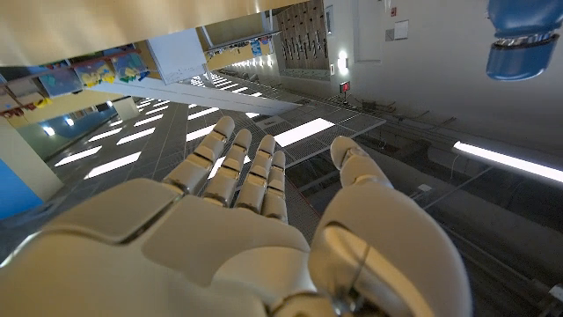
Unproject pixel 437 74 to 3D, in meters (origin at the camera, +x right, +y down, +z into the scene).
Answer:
(2.626, -1.347, 3.201)

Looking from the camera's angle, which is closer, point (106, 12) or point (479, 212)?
point (106, 12)

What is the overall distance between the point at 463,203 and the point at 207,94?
5.12 meters

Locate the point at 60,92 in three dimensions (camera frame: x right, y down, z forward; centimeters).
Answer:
(-398.9, -120.5, 357.5)

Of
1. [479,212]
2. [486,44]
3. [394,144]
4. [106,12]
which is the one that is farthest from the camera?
[394,144]

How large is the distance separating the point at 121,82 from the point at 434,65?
6172mm

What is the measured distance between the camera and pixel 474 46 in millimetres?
2688

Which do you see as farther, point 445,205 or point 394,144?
point 394,144

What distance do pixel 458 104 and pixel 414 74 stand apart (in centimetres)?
83.4

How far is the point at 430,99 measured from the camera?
343.3cm

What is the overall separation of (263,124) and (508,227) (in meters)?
4.17

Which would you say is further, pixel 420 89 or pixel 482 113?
pixel 420 89

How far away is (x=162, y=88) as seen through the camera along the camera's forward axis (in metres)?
4.59

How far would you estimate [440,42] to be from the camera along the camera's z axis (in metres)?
3.01

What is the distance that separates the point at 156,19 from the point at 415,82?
4.16 metres

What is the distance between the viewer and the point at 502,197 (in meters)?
2.68

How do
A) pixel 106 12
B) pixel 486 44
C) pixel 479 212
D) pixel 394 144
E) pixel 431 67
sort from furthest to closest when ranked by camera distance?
pixel 394 144, pixel 431 67, pixel 486 44, pixel 479 212, pixel 106 12

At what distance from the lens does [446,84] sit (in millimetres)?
3142

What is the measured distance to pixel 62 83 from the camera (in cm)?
357.1

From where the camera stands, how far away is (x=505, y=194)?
2.68 m

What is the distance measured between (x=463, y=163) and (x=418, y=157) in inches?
24.58

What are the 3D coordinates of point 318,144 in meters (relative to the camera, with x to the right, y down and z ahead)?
(0.723, -0.304, 3.499)

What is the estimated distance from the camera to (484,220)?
2.04 meters
